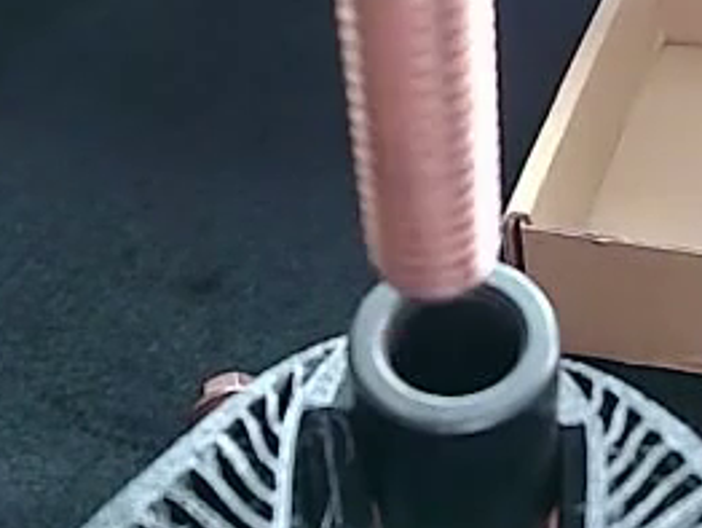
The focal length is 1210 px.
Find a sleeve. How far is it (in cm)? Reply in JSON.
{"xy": [454, 497], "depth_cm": 11.4}
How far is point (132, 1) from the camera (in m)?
0.465
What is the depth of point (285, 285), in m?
0.331
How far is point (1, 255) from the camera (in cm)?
34.9
